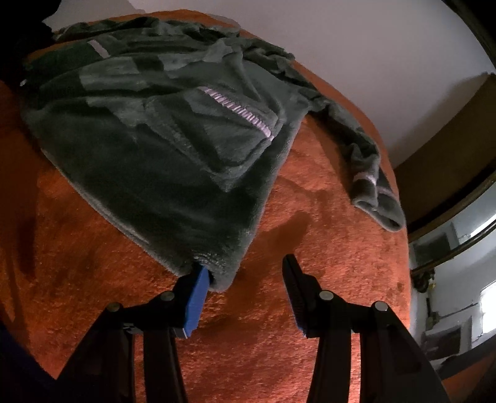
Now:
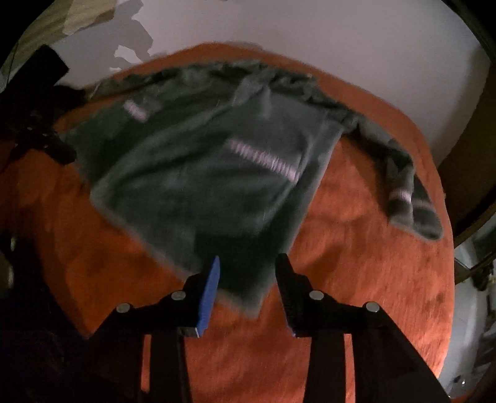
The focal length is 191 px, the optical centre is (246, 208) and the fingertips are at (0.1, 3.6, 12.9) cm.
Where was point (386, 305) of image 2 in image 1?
[355, 288]
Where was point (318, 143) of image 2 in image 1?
[287, 111]
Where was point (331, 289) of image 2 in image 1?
[301, 260]
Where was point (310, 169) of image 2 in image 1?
[283, 133]
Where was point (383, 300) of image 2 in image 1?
[352, 282]
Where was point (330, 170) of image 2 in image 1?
[297, 142]
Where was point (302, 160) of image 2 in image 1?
[278, 122]
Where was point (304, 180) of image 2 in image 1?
[278, 142]
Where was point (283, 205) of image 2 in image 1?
[257, 163]
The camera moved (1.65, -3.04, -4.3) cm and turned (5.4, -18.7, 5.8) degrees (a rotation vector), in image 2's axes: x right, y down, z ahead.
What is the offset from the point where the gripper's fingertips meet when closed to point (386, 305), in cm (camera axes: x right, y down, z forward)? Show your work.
Same point in image 1: (355, 288)
Lens distortion: too large to triangulate
Depth ≈ 17.4 cm
Right of the camera ≈ 18.2 cm
Down from the camera ≈ 12.6 cm
Offset = (right, down, depth) - fingertips = (18.2, 12.6, 17.4) - (0.1, 3.6, 12.9) = (18.1, 9.0, 4.5) cm
If I closed now, would that point be between the fingertips? no
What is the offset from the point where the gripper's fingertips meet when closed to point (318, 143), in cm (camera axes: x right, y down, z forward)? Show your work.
Same point in image 1: (287, 111)
Lens distortion: too large to triangulate
Depth ≈ 30.3 cm
Right of the camera ≈ 12.6 cm
Down from the camera ≈ -11.3 cm
Offset = (right, down, depth) - fingertips = (12.6, -11.3, 30.3) - (0.1, 3.6, 12.9) = (12.5, -14.9, 17.4) cm
If I closed now, would that point be between the fingertips? no
